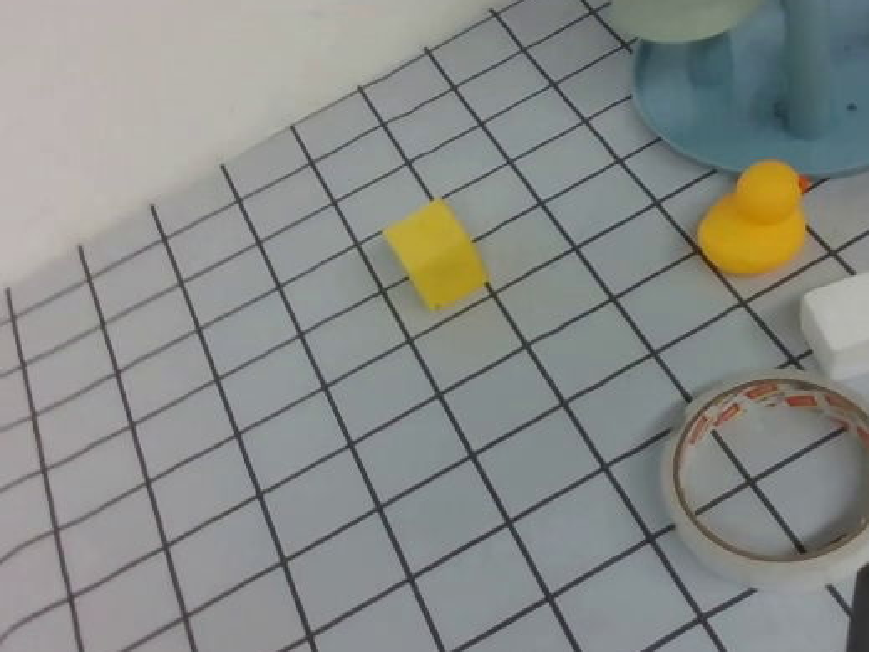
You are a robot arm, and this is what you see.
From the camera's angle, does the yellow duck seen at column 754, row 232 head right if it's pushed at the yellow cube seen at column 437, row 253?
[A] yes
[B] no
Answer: [B]
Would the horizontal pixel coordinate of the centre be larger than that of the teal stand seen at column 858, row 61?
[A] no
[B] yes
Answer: [A]
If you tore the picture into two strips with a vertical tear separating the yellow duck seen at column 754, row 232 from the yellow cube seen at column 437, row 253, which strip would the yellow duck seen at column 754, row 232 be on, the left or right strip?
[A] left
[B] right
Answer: [B]
